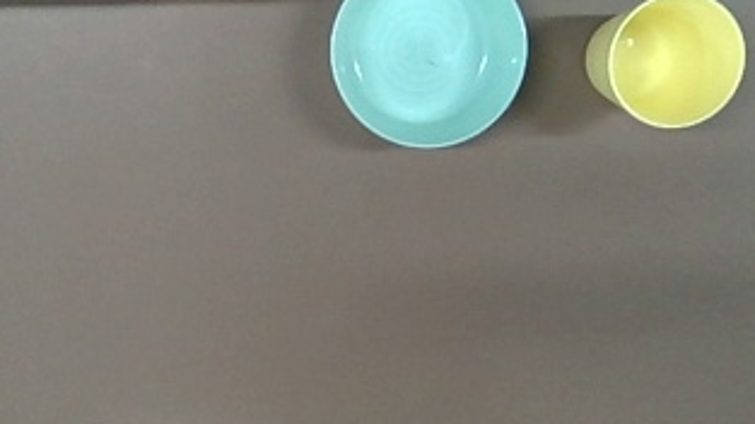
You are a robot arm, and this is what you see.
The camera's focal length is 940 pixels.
How wide does the hand have to open to take the cup @ (669, 59)? (Unit: inches)
Roughly 3.4 in
From the camera, how far is the cup @ (669, 59)? (Unit: inches)
Roughly 22.7 in
